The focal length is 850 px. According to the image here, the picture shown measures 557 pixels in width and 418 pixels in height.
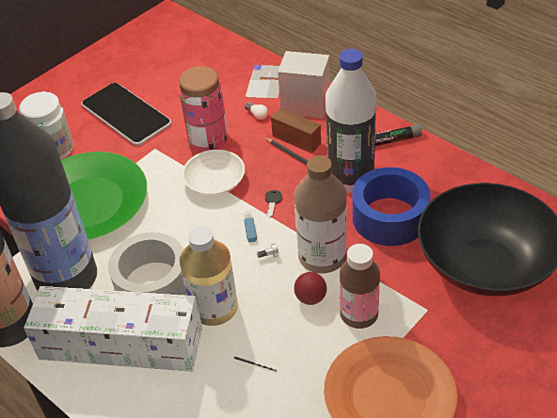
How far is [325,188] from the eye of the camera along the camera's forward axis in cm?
105.4

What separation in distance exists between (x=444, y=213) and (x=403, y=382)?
25.9 centimetres

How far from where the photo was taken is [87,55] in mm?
1527

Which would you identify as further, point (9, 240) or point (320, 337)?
point (9, 240)

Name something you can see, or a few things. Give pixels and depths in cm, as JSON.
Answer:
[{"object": "block", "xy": [295, 130], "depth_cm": 129.9}, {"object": "bottle", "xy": [321, 217], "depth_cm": 106.9}]

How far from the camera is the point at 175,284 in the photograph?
3.615 feet

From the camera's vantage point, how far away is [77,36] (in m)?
1.514

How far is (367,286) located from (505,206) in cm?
26.7

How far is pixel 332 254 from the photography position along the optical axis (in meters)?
1.124

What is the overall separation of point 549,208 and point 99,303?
59.1cm

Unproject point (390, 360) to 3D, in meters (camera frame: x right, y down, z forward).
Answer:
(0.136, 0.183, 1.041)

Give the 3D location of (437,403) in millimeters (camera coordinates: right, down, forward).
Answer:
(184, 225, 993)

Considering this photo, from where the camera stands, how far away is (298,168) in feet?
4.240

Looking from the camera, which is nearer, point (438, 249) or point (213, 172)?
point (438, 249)

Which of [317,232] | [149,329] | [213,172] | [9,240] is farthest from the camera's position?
[9,240]

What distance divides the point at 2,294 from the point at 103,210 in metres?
0.254

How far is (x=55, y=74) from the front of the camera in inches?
58.77

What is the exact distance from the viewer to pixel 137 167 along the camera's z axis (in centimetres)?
128.6
